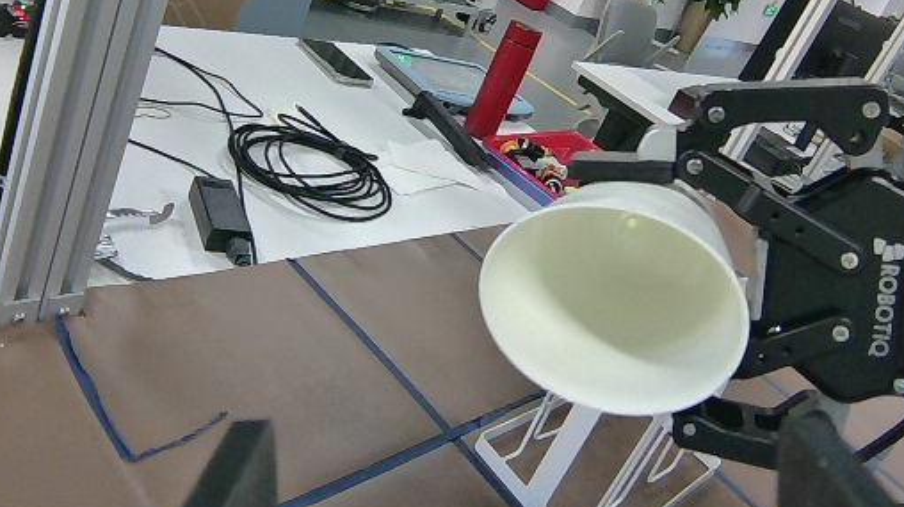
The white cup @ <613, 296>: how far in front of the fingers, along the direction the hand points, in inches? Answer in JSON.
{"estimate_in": 6.5}
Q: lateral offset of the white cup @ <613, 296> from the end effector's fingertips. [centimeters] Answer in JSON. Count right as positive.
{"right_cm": 4.2}
